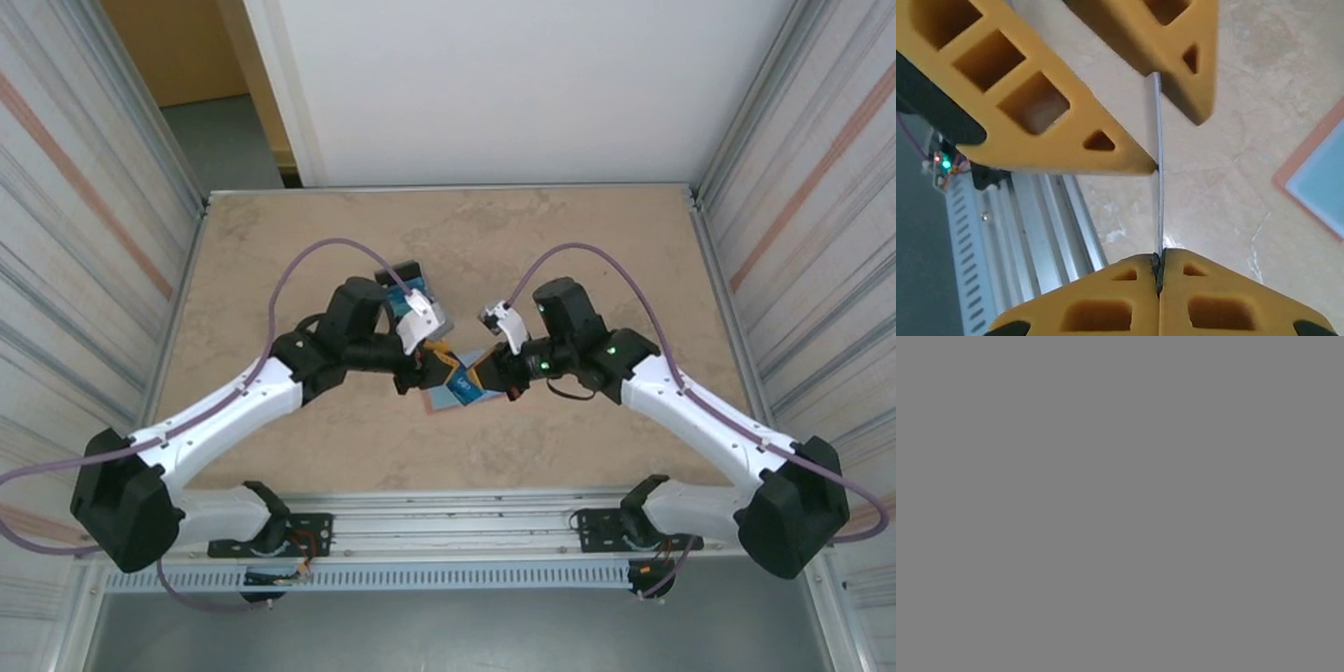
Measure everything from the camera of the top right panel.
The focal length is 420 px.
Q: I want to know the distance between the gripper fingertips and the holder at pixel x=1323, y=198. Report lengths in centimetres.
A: About 19.1cm.
